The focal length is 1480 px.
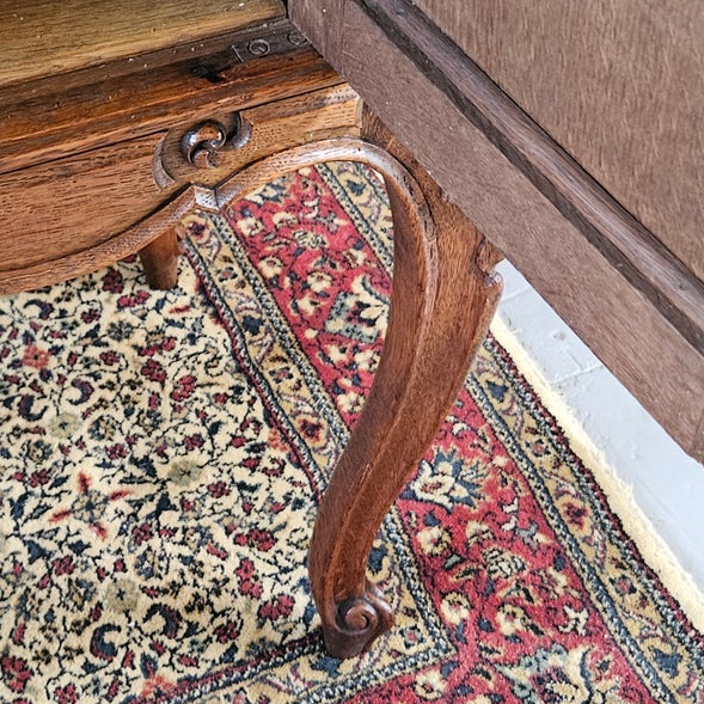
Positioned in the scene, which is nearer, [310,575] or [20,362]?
[310,575]

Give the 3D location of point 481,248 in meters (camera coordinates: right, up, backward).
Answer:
(0.08, 0.06, -0.90)

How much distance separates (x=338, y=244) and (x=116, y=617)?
1.61 ft

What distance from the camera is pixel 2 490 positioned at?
4.27 ft

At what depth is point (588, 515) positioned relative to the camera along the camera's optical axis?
1329 millimetres

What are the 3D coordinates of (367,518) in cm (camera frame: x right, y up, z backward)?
(1, -12, -110)

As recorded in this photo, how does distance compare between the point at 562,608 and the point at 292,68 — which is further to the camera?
the point at 562,608

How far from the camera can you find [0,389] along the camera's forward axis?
1381 millimetres

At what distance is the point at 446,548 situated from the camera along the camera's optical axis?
4.26ft

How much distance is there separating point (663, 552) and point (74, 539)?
501 millimetres

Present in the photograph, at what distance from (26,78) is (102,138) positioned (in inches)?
2.2

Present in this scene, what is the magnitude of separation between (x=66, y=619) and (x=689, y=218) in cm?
81

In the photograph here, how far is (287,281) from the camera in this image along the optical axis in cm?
150

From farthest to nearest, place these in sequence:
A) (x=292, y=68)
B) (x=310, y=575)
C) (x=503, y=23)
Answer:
(x=310, y=575), (x=292, y=68), (x=503, y=23)

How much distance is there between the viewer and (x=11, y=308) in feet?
4.79

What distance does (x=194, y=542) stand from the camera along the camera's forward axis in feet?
4.19

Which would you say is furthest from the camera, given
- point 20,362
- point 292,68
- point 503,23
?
point 20,362

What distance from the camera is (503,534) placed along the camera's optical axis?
4.30 feet

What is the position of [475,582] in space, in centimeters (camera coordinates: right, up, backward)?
(10, -19, -128)

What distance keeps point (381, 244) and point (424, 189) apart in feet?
2.26

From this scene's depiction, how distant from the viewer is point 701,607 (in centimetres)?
127

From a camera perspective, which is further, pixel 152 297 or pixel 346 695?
pixel 152 297

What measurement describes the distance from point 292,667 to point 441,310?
408 mm
